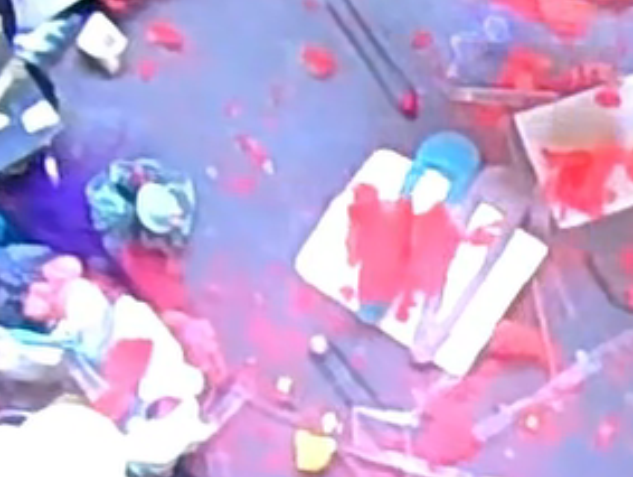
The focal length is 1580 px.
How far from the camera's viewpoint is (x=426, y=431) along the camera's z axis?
59.0cm

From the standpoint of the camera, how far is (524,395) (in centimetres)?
59.6

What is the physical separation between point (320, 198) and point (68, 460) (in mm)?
151

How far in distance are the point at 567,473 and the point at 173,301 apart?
0.535 ft

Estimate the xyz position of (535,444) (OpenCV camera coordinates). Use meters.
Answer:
(0.082, 0.077, 0.591)

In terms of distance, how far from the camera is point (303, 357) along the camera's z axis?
0.603 m

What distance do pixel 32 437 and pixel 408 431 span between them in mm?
139

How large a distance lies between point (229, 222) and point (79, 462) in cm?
12.1

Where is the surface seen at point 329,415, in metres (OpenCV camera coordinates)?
(0.005, 0.066, 0.592)

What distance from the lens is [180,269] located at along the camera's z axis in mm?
612

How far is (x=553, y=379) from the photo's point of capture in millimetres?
598

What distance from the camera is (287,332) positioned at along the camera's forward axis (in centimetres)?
60.7

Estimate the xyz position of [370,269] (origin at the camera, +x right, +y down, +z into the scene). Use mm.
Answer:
(21, 12, 604)

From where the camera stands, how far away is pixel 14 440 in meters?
0.543

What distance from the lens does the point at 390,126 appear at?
0.634 meters

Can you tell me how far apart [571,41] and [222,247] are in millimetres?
168

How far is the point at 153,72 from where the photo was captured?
642 mm

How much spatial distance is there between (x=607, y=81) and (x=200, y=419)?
0.703 feet
